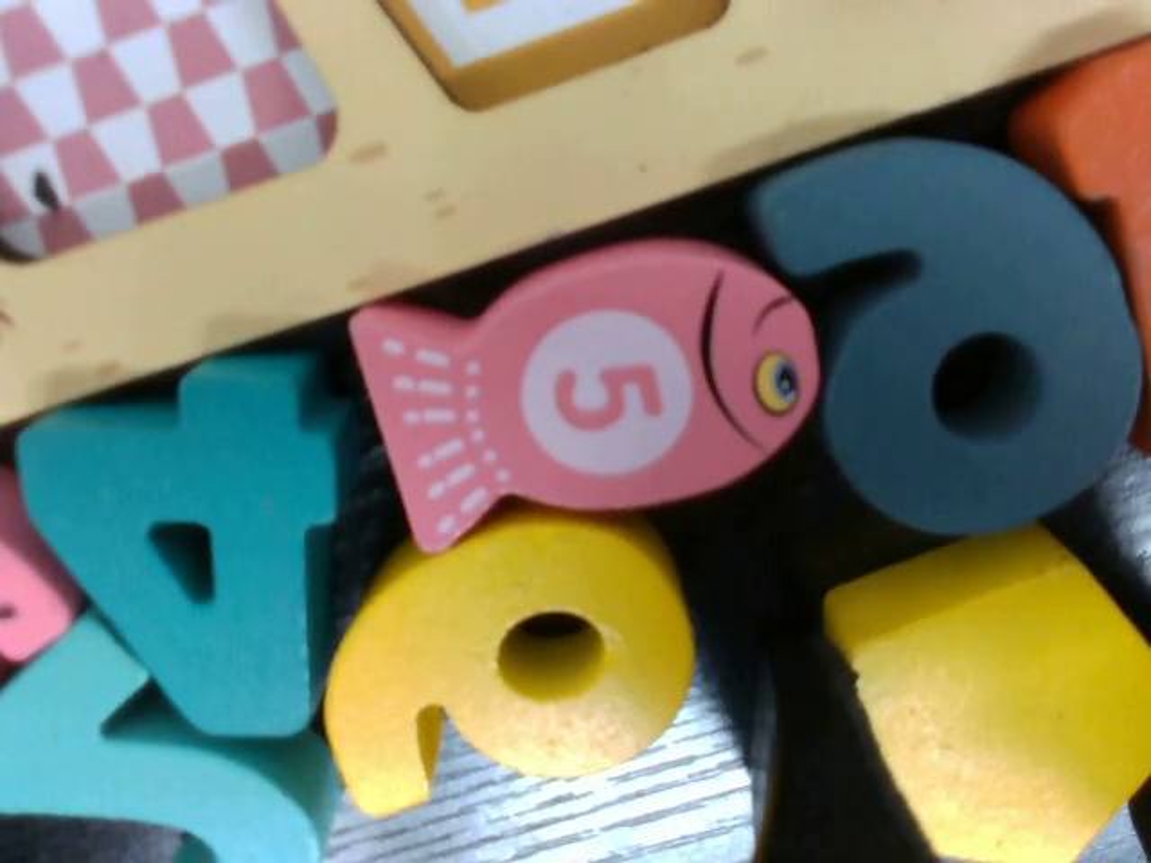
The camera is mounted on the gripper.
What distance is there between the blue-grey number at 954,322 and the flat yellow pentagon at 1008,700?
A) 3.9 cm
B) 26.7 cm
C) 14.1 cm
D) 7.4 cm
A
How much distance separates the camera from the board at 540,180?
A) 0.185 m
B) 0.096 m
B
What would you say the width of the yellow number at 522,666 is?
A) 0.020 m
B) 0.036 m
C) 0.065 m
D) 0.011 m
B
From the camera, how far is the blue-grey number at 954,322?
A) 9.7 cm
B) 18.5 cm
A
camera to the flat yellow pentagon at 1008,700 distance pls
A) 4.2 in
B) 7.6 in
A
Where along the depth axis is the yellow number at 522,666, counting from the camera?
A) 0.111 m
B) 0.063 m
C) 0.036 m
A
